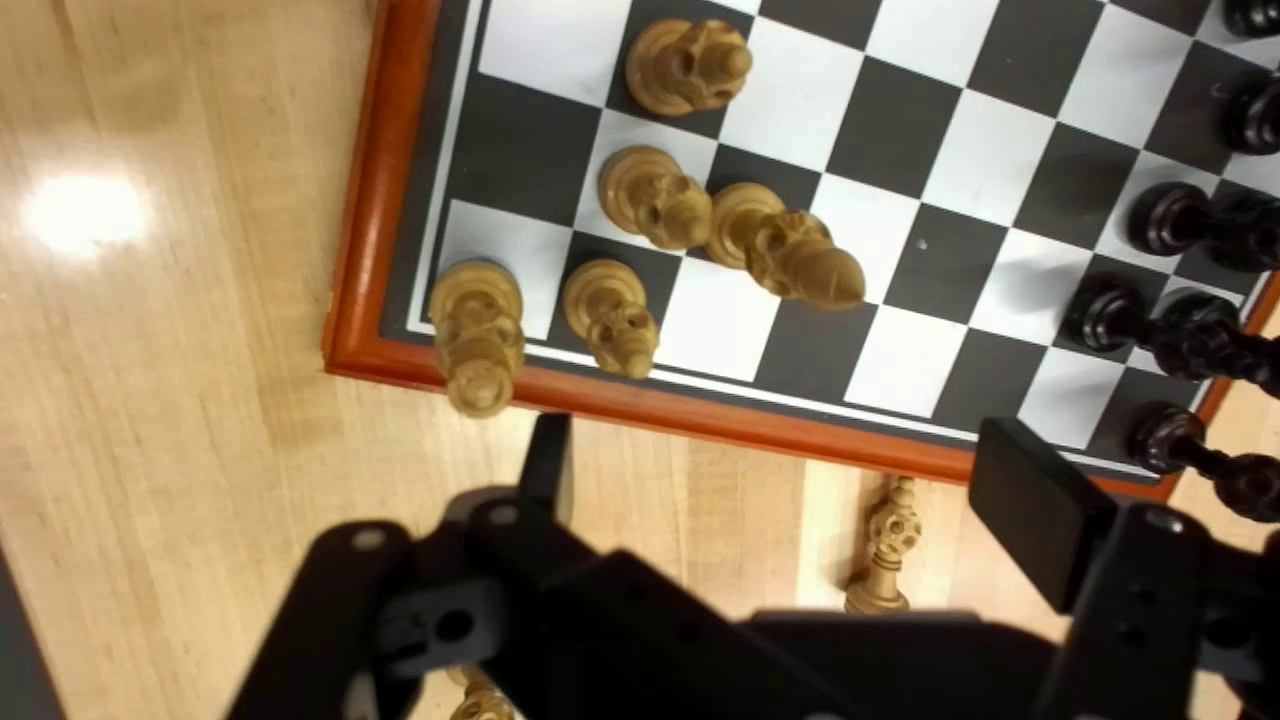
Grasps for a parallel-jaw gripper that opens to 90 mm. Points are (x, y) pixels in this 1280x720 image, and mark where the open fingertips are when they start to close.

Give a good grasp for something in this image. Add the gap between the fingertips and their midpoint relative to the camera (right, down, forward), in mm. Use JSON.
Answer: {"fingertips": [[1112, 389], [1185, 273]], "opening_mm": 48, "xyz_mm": [188, -10, 273]}

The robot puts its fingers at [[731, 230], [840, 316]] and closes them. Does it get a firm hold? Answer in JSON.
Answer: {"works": true}

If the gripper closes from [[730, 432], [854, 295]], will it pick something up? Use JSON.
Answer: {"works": false, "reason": "slips"}

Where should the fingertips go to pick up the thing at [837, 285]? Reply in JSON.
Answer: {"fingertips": [[736, 331], [865, 179]]}

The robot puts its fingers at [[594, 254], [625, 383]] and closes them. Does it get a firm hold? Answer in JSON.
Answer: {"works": true}

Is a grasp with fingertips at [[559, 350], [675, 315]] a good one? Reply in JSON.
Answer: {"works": true}

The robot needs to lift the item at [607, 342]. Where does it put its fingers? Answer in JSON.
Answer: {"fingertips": [[554, 327], [672, 307]]}

